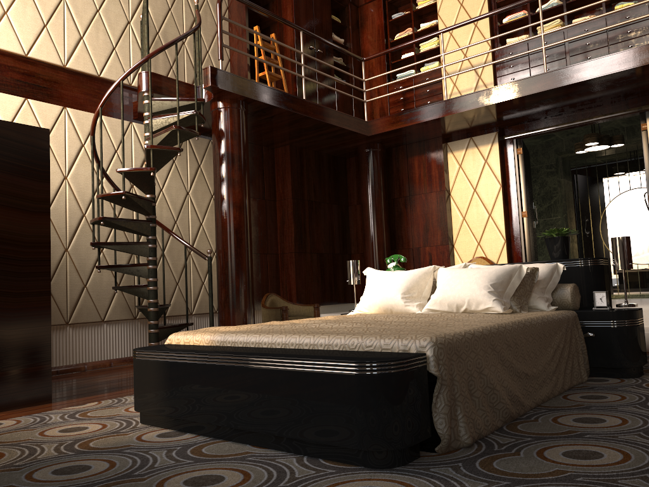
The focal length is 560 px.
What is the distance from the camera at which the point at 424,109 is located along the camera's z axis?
18.8ft

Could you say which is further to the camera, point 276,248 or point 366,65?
point 366,65

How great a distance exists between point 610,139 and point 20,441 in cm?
609

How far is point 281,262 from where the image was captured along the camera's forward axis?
6.35m

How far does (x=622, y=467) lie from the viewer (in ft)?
5.19

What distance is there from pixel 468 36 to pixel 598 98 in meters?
1.68

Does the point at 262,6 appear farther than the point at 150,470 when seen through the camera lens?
Yes

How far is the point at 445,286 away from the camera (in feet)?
10.1

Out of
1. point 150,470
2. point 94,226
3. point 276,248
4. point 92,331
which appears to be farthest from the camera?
point 276,248

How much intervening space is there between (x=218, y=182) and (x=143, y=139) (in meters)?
0.96

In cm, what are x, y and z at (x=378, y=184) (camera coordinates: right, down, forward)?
(61, -68, 644)

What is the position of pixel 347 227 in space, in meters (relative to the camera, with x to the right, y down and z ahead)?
(0.29, -0.19, 7.03)

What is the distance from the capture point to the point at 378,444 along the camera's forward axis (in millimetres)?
1658

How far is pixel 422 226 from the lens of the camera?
252 inches

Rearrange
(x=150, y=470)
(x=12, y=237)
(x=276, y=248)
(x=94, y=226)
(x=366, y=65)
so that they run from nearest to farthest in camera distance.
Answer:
(x=150, y=470), (x=12, y=237), (x=94, y=226), (x=276, y=248), (x=366, y=65)

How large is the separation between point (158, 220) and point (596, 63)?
3951 millimetres

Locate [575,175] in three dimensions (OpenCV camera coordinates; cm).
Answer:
(325, -88, 730)

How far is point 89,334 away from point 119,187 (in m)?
1.28

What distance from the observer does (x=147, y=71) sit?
14.8ft

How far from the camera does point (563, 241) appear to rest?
3452 mm

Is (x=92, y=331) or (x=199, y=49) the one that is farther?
(x=199, y=49)

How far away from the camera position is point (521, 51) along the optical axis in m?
5.92

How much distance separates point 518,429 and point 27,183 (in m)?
2.78
